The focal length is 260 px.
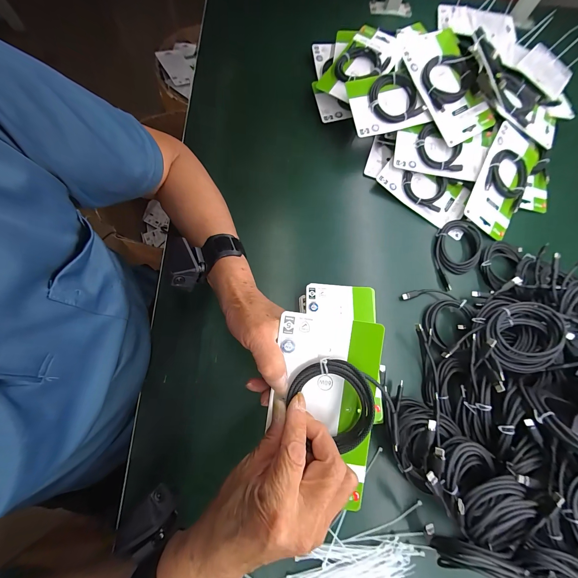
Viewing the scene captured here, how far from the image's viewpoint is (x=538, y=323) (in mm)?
337

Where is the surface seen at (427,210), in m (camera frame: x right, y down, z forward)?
(0.242, -0.136, 0.444)

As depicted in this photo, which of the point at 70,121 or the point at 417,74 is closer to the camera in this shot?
the point at 70,121

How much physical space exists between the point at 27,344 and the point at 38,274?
5.5cm

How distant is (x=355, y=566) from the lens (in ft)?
0.956

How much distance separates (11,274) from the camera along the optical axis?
18.4cm

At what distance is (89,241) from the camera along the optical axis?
0.243 m

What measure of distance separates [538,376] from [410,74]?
501 millimetres

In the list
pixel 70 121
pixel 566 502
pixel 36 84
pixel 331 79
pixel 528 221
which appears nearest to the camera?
pixel 36 84

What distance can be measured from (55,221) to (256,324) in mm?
196

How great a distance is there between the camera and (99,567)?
0.235 metres

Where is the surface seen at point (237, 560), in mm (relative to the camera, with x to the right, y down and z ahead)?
(-37, 196, 184)

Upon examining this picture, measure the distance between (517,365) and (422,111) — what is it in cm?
41.7

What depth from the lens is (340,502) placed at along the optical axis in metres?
0.199

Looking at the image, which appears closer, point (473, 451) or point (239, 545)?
point (239, 545)

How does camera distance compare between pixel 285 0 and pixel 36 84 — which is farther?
pixel 285 0

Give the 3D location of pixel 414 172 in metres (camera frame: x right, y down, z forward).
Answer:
(0.221, -0.204, 0.448)

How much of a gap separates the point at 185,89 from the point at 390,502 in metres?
1.378

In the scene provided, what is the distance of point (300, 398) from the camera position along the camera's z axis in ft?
0.748

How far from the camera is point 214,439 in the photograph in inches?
13.07

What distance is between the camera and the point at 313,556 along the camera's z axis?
0.963 ft

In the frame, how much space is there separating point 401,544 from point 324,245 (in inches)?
16.40

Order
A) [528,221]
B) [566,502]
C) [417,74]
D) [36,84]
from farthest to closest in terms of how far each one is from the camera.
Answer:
1. [528,221]
2. [417,74]
3. [566,502]
4. [36,84]
